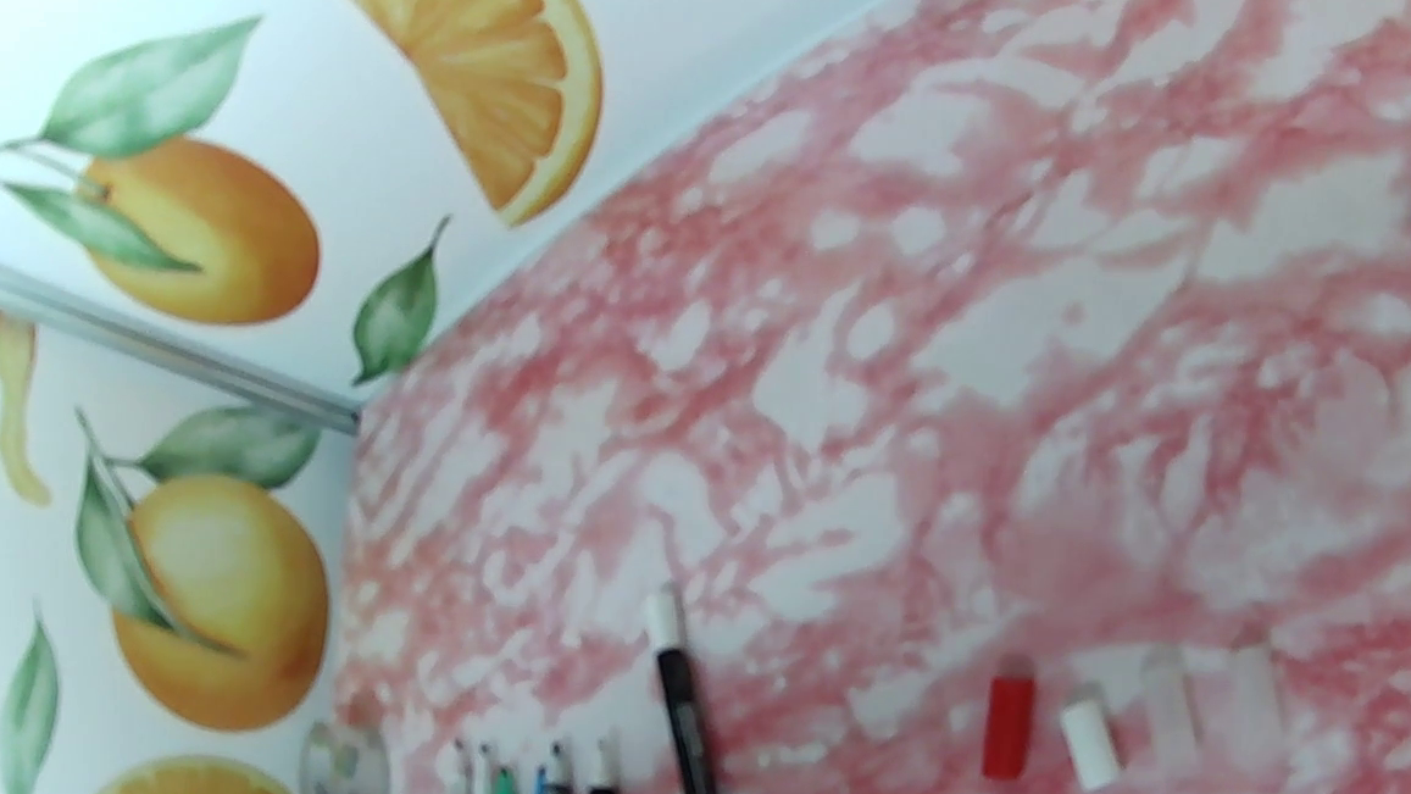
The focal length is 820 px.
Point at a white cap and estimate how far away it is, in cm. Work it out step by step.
Location: (666, 621)
Endpoints: (661, 588), (667, 650)
Size in the image = √((667 − 661)² + (650 − 588)²) = 62 px
Real size ≈ 3.2 cm
Depth = focal length × real size / size in the image = 820 × 3.2 / 62 = 42.3 cm
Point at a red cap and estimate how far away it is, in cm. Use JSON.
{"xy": [1007, 734], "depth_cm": 27.0}
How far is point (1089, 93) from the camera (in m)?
0.32
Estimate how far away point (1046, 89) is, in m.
0.34
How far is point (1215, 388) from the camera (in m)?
0.26
